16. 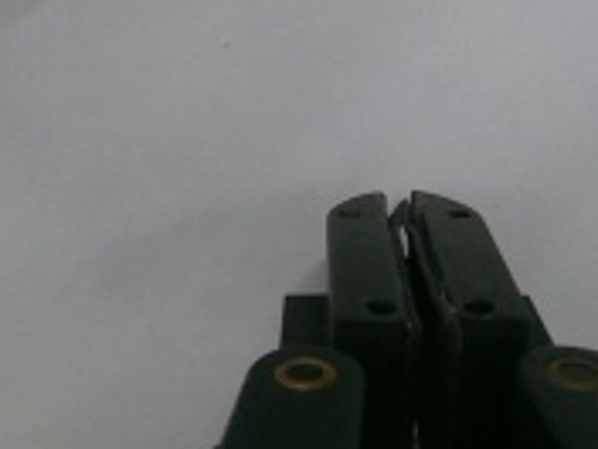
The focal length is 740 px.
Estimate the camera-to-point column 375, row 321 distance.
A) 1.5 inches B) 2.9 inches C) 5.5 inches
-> B)
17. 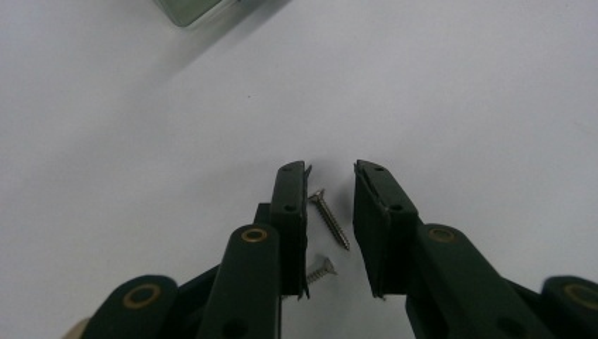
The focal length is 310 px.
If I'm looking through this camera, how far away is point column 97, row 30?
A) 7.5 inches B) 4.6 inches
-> B)
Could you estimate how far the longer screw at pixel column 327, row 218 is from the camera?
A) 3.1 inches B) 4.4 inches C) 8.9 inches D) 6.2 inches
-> B)
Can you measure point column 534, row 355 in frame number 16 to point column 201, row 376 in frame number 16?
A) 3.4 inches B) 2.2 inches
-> B)
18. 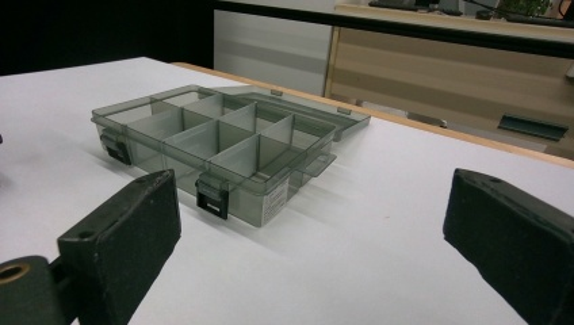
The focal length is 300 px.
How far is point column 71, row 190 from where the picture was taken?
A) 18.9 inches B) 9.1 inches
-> B)
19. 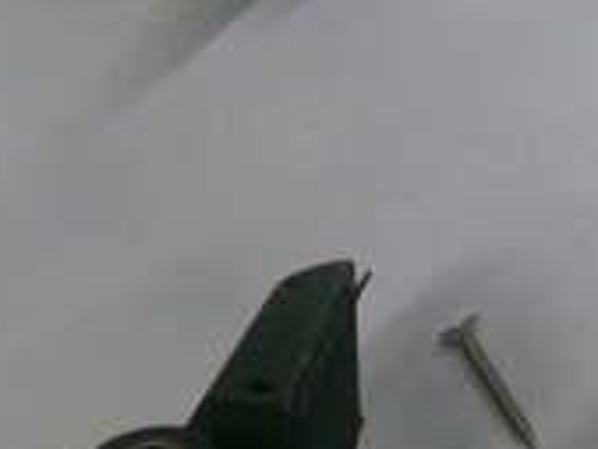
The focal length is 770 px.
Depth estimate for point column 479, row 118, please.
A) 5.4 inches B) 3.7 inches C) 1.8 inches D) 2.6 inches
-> A)
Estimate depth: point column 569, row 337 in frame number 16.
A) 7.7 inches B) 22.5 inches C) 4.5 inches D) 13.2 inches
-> C)
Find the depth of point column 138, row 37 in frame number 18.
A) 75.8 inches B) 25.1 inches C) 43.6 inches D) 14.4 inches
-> C)
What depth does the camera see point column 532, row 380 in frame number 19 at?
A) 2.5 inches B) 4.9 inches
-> B)
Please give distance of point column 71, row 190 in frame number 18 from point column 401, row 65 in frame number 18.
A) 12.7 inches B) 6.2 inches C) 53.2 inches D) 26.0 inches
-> C)
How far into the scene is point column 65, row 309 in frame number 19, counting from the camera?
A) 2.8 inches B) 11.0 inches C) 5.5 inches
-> C)
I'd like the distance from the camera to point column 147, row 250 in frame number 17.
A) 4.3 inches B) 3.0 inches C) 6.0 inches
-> A)
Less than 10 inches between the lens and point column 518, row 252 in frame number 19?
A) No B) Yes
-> B)
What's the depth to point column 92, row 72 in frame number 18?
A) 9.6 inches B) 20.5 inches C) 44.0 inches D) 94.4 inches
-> B)
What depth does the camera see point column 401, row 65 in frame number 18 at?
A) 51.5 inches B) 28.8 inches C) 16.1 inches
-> A)
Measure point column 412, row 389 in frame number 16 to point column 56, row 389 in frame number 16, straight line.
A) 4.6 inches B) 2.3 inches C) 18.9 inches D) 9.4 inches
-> B)
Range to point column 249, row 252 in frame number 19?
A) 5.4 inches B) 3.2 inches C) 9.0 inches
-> A)
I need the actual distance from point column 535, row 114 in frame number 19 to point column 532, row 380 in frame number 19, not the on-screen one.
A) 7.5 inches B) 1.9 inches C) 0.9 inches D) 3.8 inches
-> B)
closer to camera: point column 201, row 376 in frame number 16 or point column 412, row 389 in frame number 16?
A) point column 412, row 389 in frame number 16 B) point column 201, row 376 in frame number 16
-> A)
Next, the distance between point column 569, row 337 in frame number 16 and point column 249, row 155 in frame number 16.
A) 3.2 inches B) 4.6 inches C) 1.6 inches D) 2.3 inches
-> D)
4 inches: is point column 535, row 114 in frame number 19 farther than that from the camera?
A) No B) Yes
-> B)
